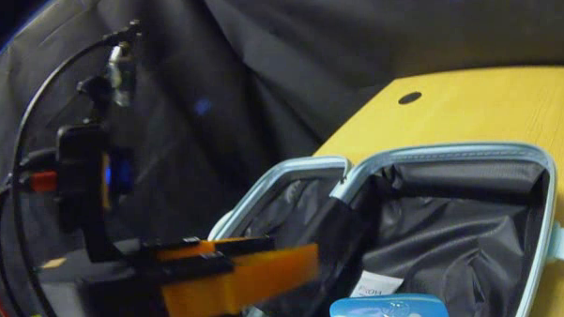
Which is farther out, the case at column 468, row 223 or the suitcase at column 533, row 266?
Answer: case
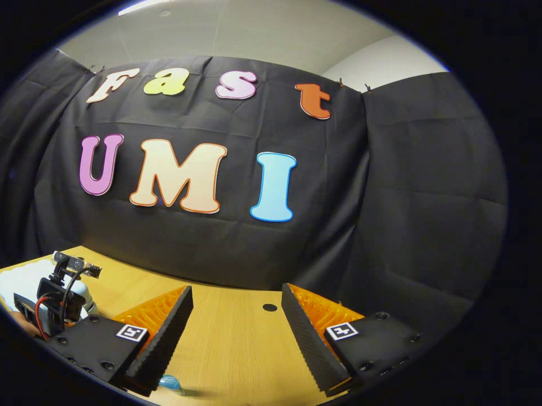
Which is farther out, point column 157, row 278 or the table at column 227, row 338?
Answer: point column 157, row 278
